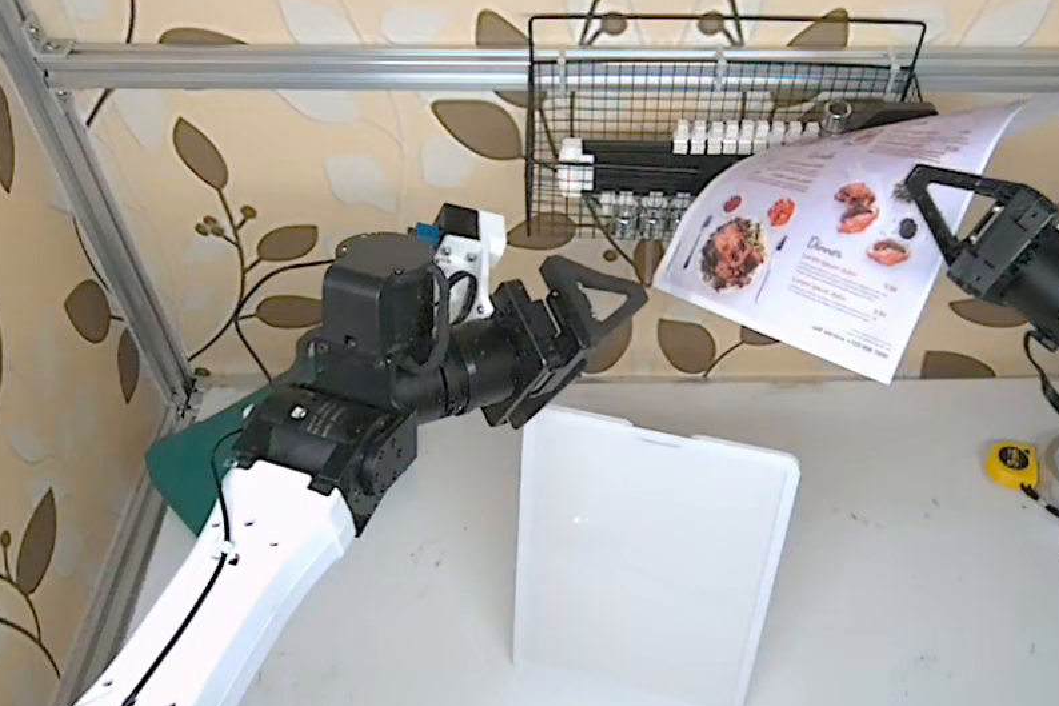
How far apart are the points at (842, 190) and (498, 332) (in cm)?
26.0
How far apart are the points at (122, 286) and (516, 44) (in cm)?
54.2
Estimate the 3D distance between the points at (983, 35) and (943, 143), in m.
0.369
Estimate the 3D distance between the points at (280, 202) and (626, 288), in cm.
56.5
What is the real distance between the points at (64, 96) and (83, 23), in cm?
7.9
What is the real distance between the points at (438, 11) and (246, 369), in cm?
53.0
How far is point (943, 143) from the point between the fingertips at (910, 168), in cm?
2.7
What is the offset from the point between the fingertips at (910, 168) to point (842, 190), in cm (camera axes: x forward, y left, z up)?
3.5, 3.6, -0.4
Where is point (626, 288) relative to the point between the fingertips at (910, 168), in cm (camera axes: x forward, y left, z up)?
2.1, 18.6, -7.5
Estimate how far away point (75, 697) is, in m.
1.018
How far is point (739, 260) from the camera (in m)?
0.721
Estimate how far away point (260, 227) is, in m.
1.092
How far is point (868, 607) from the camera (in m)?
1.079
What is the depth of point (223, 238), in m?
1.105
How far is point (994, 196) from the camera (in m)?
0.603
